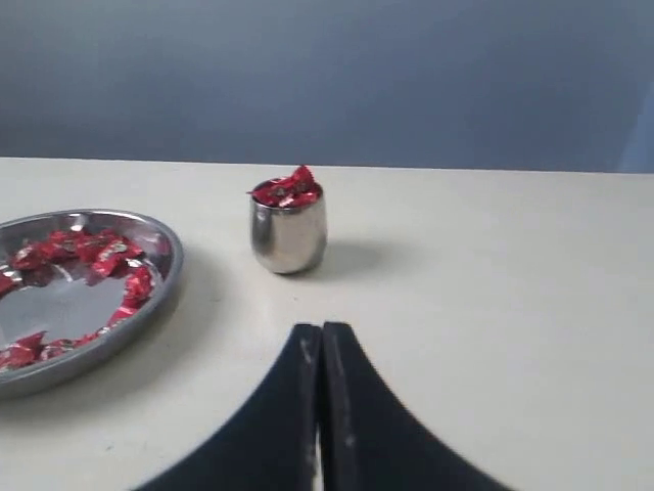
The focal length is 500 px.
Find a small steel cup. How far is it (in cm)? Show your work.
Pixel: (288, 232)
Edges: (250, 237), (326, 227)
Size in the image = √((326 − 250)² + (237 − 227)²) = 77 px
Actual size ≈ 7.0 cm
Depth = focal length × actual size ÷ size in the image = 500 × 7.0 ÷ 77 = 45.5 cm
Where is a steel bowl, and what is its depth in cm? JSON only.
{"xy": [82, 295], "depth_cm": 45.2}
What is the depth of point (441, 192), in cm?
61.3
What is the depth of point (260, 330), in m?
0.410
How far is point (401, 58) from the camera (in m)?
0.840
